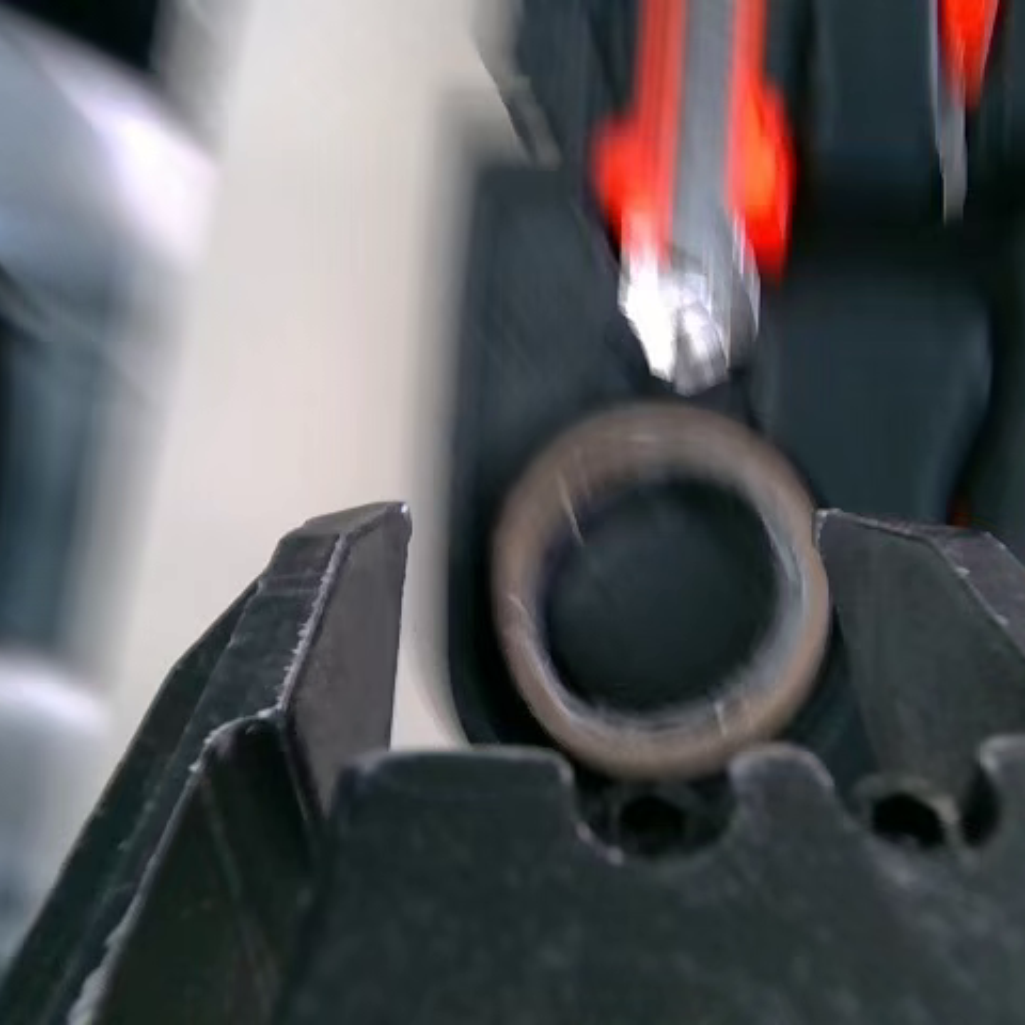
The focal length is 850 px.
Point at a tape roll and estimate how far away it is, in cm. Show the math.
Pixel: (658, 590)
Edge pixels: (630, 408), (687, 776)
Apparent size = sqrt((687 - 630)^2 + (776 - 408)^2) = 372 px
Physical size: about 5.4 cm
Depth = focal length * physical size / apparent size = 850 * 5.4 / 372 = 12.3 cm
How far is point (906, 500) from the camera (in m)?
0.122
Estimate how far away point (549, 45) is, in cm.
13.0
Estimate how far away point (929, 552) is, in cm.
7.7
